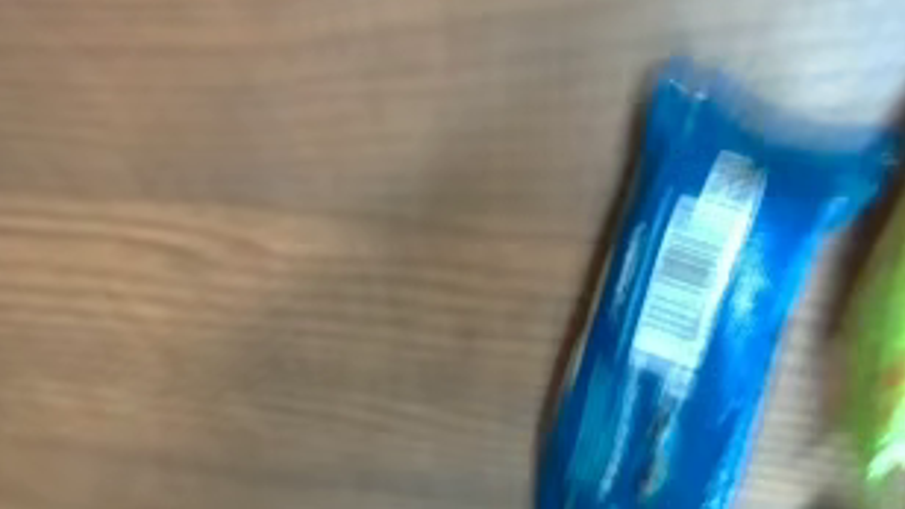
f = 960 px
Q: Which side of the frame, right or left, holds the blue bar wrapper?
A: Right
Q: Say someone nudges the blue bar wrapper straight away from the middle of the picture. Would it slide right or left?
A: Right
